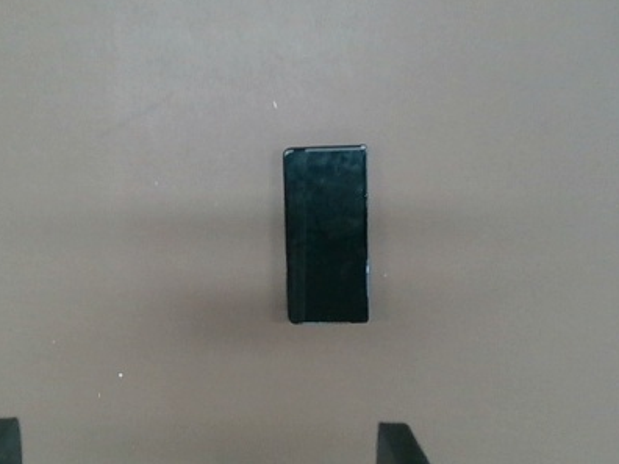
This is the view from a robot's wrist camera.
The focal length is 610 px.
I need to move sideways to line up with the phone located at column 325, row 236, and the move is 85 millimetres to the right.
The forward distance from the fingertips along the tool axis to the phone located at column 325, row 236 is 369 millimetres.
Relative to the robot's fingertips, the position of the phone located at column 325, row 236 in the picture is higher.
